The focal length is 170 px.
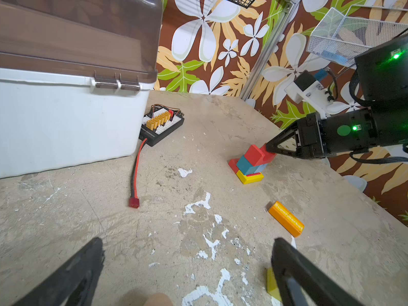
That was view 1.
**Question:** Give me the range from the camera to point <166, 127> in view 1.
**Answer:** 38.1 centimeters

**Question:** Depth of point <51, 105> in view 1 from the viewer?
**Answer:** 16.3 centimeters

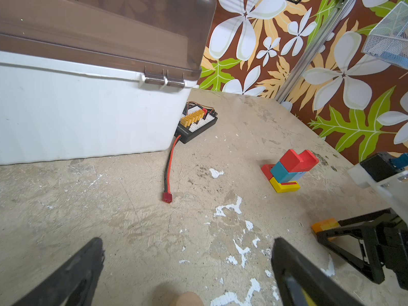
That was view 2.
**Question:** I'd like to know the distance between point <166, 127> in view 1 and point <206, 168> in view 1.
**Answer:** 12.6 centimeters

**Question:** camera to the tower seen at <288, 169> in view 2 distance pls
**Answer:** 33.5 centimeters

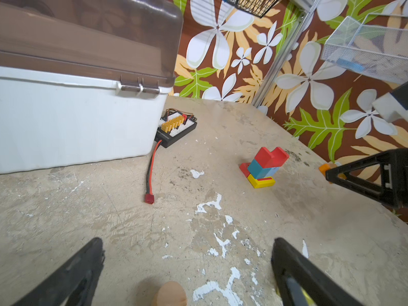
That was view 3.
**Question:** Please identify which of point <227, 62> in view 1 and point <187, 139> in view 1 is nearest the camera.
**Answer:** point <187, 139> in view 1

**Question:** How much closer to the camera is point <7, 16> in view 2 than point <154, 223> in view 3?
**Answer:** 12.0 centimeters

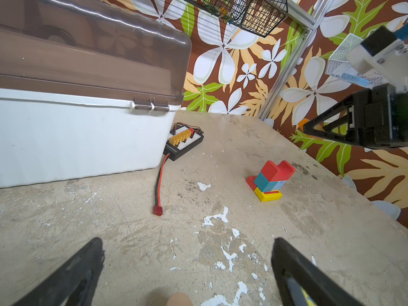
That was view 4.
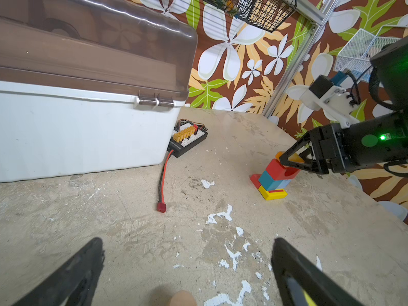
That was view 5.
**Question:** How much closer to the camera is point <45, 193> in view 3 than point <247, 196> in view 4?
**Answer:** 17.8 centimeters

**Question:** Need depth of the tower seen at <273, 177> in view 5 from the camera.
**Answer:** 36.0 centimeters

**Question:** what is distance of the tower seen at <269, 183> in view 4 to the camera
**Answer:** 36.7 centimeters

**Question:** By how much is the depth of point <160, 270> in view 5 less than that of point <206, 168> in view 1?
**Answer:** 15.8 centimeters

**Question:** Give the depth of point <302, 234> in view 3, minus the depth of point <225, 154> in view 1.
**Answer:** -9.4 centimeters

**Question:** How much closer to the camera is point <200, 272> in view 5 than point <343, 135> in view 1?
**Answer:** 5.7 centimeters

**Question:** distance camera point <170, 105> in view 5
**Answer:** 23.2 centimeters

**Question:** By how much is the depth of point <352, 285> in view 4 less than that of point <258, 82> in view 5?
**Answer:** 46.6 centimeters

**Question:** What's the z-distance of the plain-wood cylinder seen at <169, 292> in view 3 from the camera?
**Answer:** 15.8 centimeters

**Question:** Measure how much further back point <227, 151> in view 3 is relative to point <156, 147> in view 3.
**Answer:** 11.2 centimeters

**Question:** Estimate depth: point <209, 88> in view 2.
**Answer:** 64.6 centimeters

